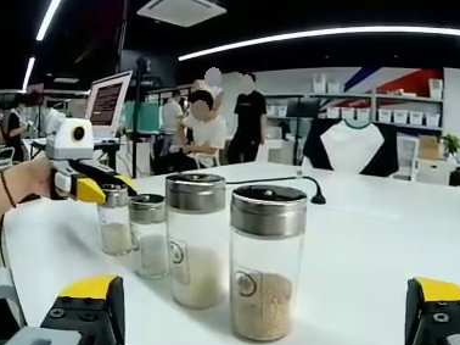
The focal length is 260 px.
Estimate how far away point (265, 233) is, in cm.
15.7
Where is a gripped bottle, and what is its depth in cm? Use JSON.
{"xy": [113, 218], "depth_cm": 27.8}
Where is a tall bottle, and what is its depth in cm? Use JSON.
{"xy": [265, 261], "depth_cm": 16.0}
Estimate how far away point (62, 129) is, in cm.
28.6
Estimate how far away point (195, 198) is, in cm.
19.3
